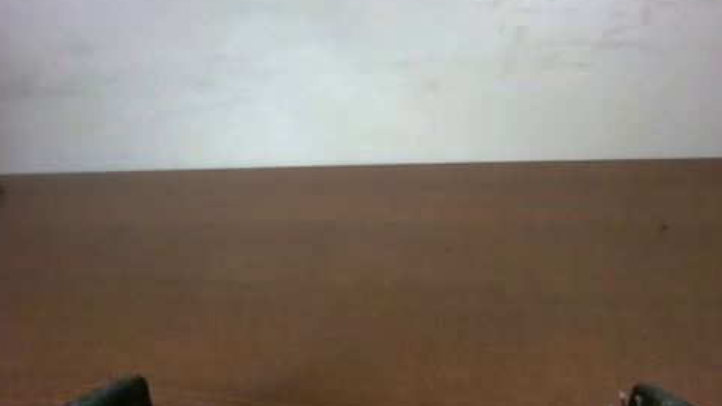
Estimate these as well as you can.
Question: distance from camera to the spot at pixel (x=88, y=138)? Round it.
Answer: about 74 cm

Question: How far does the camera sit from the spot at pixel (x=615, y=3)? Round it.
Answer: about 50 cm

Question: Which object lies further away from the lens, the spot at pixel (x=578, y=121) or the spot at pixel (x=417, y=284)?
Answer: the spot at pixel (x=578, y=121)

Question: nearer the camera? the spot at pixel (x=199, y=193) or the spot at pixel (x=105, y=294)
Answer: the spot at pixel (x=105, y=294)

Question: Could you estimate how far the spot at pixel (x=684, y=99) is from the camera? Round it.
Answer: about 53 cm

Question: Q: distance between the spot at pixel (x=105, y=294) and the spot at pixel (x=199, y=193)? Round it.
Answer: about 21 cm

